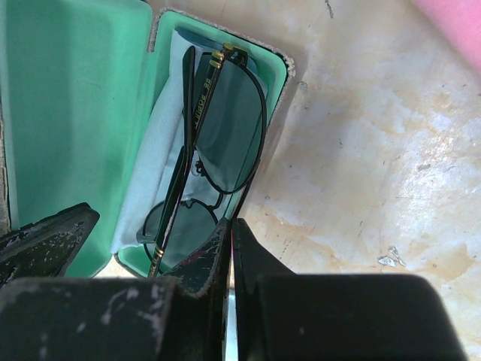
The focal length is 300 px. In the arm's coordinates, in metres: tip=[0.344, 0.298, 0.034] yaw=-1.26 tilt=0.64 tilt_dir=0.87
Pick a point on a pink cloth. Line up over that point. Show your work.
Pink cloth: pixel (456, 18)
Where the gripper would land: (243, 210)
Offset right in the picture: about 0.077 m
Offset up in the picture: about 0.088 m
Picture right, in the arm's axes = (cos(yaw), sin(yaw)) = (cos(-1.26), sin(-1.26)) = (0.306, -0.952)
Picture up, in the arm's axes = (-sin(yaw), cos(yaw)) = (0.952, 0.306)
Move = offset right * picture right + offset up * picture up = 0.077 * (0.306, -0.952) + 0.088 * (0.952, 0.306) = (0.107, -0.046) m
Target = tip + move = (0.344, 0.298) + (0.107, -0.046) = (0.451, 0.252) m
Distance to move = sqrt(0.107^2 + (-0.046)^2) = 0.116 m
Lined up to begin with (within 0.02 m)? 0.116 >= 0.02, so no
